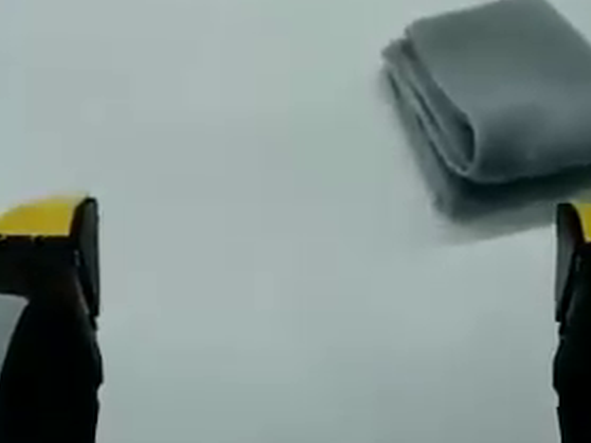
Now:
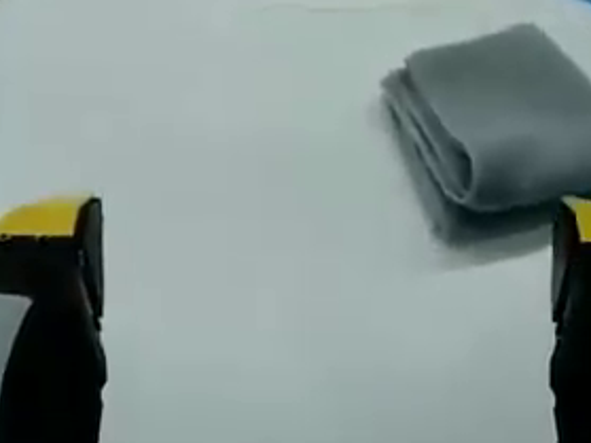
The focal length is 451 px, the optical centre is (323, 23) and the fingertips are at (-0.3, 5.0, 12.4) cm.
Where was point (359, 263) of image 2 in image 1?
[360, 240]
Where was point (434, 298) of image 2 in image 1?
[436, 277]
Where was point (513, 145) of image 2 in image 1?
[517, 114]
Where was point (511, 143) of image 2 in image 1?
[514, 112]
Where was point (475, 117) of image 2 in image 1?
[477, 86]
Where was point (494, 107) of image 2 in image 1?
[497, 75]
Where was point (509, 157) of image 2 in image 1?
[513, 128]
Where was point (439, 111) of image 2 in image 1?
[441, 81]
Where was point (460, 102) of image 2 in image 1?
[462, 71]
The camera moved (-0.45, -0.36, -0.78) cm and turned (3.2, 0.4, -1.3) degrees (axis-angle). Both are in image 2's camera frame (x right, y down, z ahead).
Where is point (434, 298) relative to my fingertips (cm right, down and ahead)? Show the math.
Match in image 1: (436, 277)
Lens distortion: too large to triangulate
Estimated depth ≈ 21.5 cm
Right of the camera ≈ 6.3 cm
Down from the camera ≈ 15.6 cm
Offset = (right, down, depth) − fingertips = (6.3, 15.6, 21.5) − (-0.3, 5.0, 12.4) = (6.6, 10.6, 9.1) cm
Between the fingers? no
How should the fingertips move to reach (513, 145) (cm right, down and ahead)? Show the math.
Match in image 1: (517, 114)
Lens distortion: too large to triangulate
Estimated depth ≈ 26.1 cm
Right of the camera ≈ 12.1 cm
Down from the camera ≈ 7.8 cm
Offset = (right, down, depth) − fingertips = (12.1, 7.8, 26.1) − (-0.3, 5.0, 12.4) = (12.4, 2.8, 13.7) cm
Between the fingers? no
